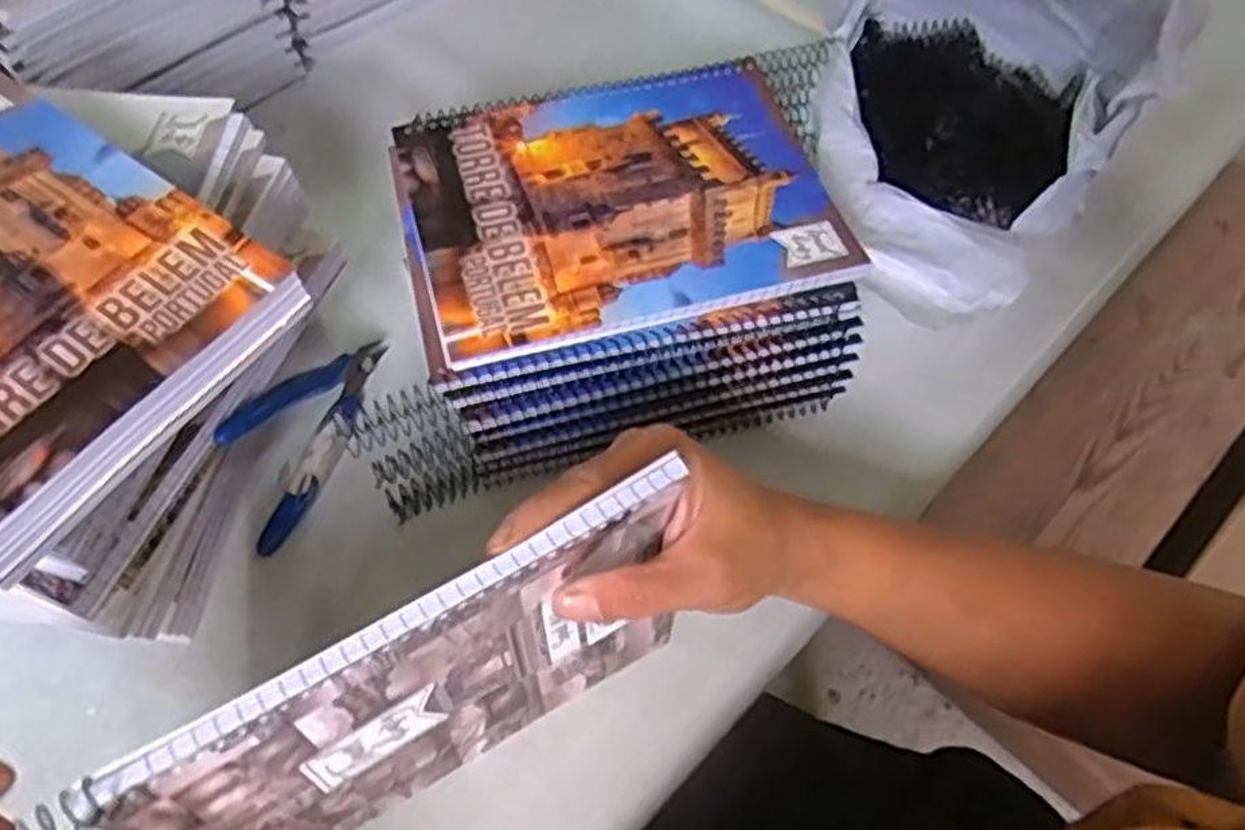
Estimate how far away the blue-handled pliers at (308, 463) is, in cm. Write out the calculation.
Opposite edges: (382, 340), (256, 551)
Physical span parallel to the image plane ~ 11.7 cm
Span in the image = sqrt((382 - 256)**2 + (551 - 340)**2) = 246 px
Focal length ~ 870 px
Distance = focal length * physical span / span in the image = 870 * 11.7 / 246 = 41.4 cm
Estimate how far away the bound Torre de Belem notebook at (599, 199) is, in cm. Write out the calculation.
Opposite edges: (408, 257), (809, 157)
Physical span parallel to the image plane ~ 19.8 cm
Span in the image = sqrt((809 - 408)**2 + (257 - 157)**2) = 413 px
Distance = focal length * physical span / span in the image = 870 * 19.8 / 413 = 41.7 cm
